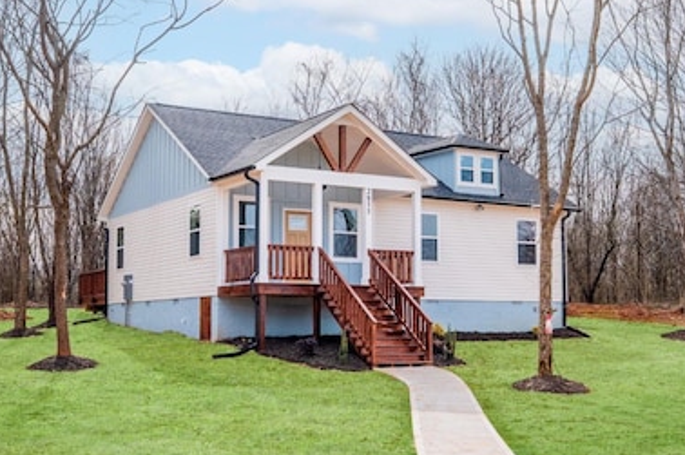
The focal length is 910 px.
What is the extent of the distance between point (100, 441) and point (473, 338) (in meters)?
13.4

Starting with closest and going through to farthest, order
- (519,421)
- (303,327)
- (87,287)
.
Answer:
1. (519,421)
2. (303,327)
3. (87,287)

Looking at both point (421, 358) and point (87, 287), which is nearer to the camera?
point (421, 358)

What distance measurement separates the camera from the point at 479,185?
2344 cm

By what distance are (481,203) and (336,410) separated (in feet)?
40.3

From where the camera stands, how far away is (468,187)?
23259 millimetres

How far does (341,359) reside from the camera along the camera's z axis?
16.5 m

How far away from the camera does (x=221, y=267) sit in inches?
765

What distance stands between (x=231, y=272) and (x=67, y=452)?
10.1 m

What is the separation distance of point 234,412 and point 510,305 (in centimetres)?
1342

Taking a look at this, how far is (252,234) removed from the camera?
19888mm

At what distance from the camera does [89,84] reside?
36066 millimetres

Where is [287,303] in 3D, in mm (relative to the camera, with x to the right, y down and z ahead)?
(-1212, 1672, 20023)

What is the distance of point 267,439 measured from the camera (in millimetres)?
9505

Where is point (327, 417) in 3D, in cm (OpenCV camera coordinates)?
(-18, 227, 1087)

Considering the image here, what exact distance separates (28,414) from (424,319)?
25.4 feet

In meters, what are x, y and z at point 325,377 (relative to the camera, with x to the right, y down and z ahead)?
(-0.28, 2.43, 14.71)

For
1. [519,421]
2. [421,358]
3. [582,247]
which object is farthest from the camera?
[582,247]

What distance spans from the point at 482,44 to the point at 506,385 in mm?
28736

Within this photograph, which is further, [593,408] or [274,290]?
[274,290]

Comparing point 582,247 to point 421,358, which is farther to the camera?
point 582,247

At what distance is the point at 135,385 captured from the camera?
44.1 ft

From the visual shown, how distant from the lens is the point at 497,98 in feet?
132
